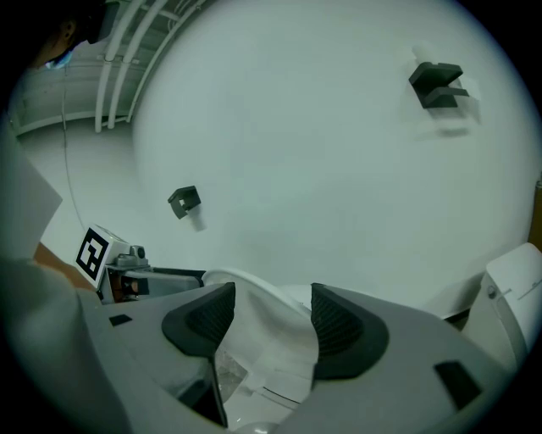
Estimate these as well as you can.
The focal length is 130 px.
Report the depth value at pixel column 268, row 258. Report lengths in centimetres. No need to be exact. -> 55 centimeters
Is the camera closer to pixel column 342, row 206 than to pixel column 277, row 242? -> yes
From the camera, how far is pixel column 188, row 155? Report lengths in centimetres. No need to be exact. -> 58 centimeters
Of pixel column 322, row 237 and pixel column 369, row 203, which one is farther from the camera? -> pixel column 322, row 237
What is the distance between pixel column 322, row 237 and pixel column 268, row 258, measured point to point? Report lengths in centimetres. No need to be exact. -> 25 centimeters
